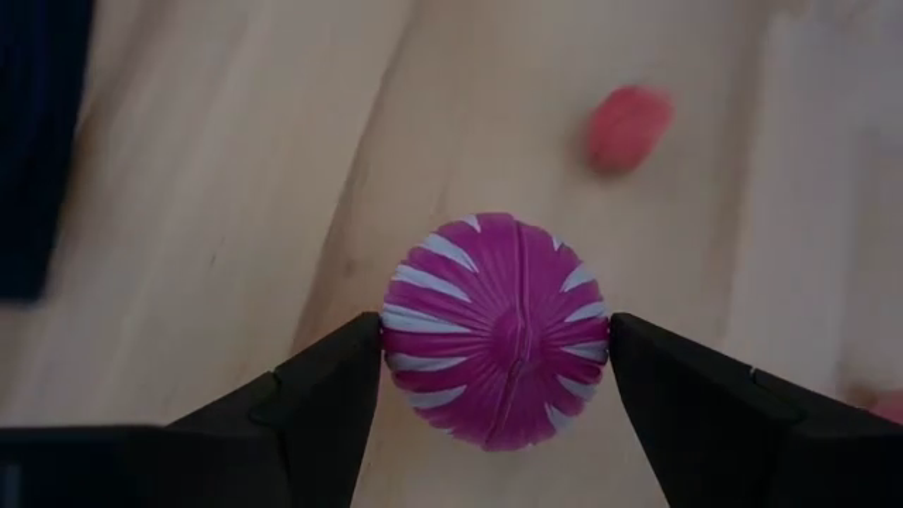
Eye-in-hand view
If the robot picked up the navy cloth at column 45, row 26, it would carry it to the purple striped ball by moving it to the right in the frame.
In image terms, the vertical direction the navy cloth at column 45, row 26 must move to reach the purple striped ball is down.
